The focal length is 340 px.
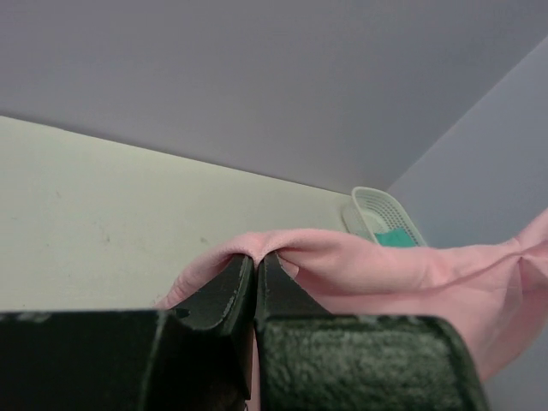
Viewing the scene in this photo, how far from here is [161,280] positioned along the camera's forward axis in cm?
62.7

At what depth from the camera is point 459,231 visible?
960 millimetres

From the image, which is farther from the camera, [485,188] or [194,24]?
[485,188]

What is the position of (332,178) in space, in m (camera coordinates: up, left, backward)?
(0.100, -0.195, -1.090)

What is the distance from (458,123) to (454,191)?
206mm

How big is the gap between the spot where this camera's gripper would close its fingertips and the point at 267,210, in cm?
74.4

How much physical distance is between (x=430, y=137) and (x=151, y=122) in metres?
0.807

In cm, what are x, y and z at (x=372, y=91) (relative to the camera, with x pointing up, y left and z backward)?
(29.8, -25.2, -84.6)

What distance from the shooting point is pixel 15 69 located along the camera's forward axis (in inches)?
25.23

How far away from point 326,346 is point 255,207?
84.6cm

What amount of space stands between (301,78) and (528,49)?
0.595 meters

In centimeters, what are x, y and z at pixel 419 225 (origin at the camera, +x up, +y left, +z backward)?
(-5.2, -47.3, -107.3)

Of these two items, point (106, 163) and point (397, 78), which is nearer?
point (106, 163)

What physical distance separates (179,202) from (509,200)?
2.713 ft

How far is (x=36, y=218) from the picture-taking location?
1.922 ft

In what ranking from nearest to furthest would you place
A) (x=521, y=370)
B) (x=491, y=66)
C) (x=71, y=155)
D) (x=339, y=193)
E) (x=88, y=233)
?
(x=88, y=233), (x=71, y=155), (x=521, y=370), (x=491, y=66), (x=339, y=193)

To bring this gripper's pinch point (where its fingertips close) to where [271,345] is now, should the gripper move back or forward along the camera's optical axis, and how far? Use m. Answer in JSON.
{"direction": "back", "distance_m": 0.118}

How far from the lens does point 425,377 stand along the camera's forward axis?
0.030m

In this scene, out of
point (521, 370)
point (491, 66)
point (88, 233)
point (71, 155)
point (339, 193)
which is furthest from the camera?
point (339, 193)

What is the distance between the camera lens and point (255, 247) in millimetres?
132

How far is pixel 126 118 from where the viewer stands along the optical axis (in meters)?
0.770

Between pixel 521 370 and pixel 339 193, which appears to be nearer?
pixel 521 370

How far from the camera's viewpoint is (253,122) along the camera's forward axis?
2.798ft

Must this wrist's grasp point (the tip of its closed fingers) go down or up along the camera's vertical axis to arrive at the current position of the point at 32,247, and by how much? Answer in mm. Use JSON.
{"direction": "down", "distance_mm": 47}

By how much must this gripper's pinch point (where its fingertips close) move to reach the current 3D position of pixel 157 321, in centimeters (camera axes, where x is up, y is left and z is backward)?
(0.6, 0.6, 11.7)

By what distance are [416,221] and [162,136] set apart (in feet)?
2.667

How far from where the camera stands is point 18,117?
28.08 inches
